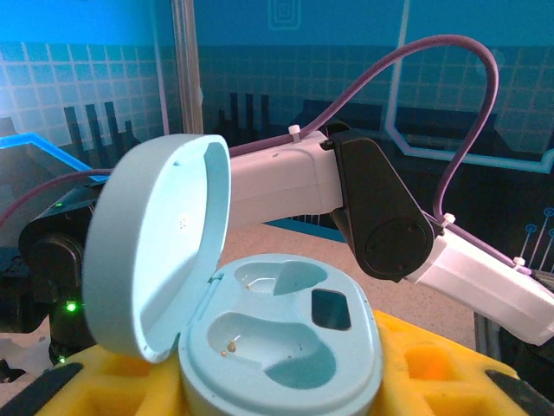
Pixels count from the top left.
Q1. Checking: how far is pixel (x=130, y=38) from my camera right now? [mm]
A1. Somewhere near 701 mm.

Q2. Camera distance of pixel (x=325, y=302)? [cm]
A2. It's roughly 7.5 cm from the lens.

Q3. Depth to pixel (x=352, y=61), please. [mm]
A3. 678 mm, roughly.

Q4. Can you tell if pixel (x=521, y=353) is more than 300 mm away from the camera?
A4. yep

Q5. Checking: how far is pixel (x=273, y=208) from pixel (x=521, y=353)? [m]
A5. Somewhere around 0.386 m.

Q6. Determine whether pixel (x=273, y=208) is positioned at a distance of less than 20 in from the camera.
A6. yep

